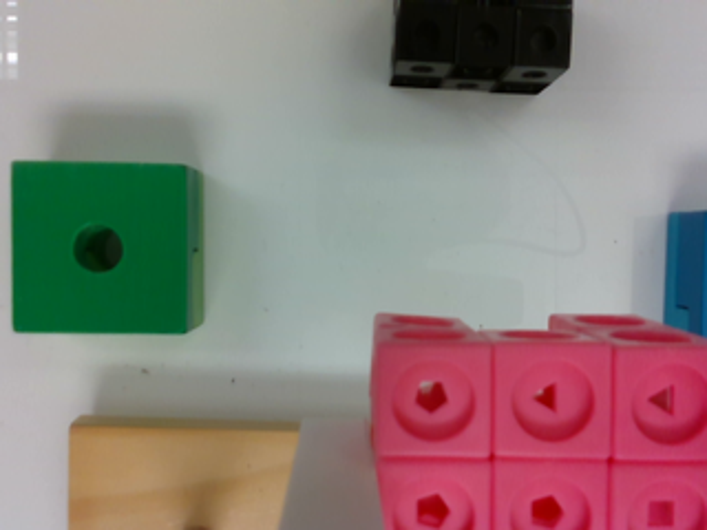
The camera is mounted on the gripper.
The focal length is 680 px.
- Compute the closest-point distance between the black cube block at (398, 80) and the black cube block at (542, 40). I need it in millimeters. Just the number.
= 21
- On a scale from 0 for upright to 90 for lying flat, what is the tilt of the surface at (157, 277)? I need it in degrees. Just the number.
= 89
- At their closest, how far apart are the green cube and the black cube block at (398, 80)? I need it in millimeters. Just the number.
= 77
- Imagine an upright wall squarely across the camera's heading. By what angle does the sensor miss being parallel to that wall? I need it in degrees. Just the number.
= 89
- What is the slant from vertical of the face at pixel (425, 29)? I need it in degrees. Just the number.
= 85
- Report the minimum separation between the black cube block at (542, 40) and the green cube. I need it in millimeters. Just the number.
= 110
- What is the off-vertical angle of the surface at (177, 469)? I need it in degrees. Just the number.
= 88
